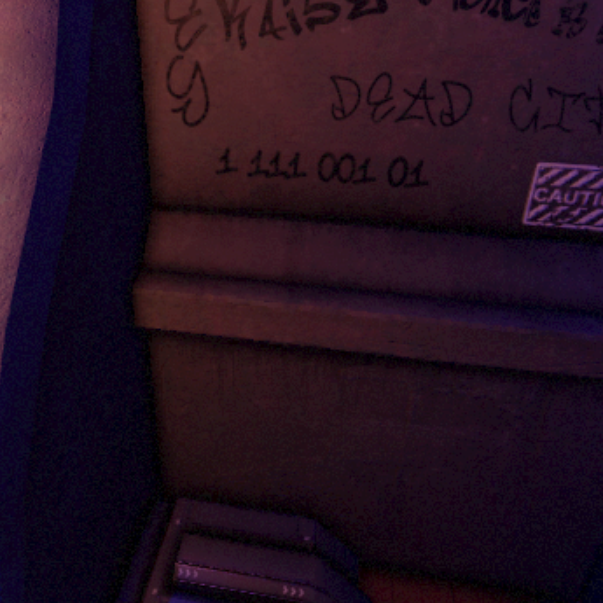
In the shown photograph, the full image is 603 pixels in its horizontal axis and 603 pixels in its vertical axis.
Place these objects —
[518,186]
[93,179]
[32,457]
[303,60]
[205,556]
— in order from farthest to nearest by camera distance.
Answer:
[205,556]
[518,186]
[303,60]
[93,179]
[32,457]

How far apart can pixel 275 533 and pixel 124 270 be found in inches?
130

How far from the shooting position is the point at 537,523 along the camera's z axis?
673 cm

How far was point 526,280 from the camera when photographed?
5.24 meters

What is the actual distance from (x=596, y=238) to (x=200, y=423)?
4478 millimetres

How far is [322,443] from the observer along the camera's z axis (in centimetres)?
644

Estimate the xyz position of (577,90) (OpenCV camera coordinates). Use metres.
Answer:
(2.24, -1.75, 4.54)

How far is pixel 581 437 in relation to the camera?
5991mm

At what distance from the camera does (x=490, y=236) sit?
5.31 meters

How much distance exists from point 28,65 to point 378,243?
3.42 meters

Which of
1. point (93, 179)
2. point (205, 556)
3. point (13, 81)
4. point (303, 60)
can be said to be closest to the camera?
point (13, 81)

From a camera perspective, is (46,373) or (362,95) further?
(362,95)

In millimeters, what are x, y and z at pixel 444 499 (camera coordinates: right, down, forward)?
(1553, 2117, 6694)

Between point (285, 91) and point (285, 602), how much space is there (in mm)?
4762

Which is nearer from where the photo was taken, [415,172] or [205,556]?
[415,172]

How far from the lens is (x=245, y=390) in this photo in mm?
6146

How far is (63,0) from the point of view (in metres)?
2.89

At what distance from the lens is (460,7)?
14.0 feet

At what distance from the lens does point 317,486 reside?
683 cm

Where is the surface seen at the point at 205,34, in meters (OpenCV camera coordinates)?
(-0.84, -2.33, 4.52)

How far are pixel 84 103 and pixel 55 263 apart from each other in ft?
3.35

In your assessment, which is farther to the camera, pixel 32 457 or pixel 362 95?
pixel 362 95

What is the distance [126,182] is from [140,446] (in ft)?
9.50
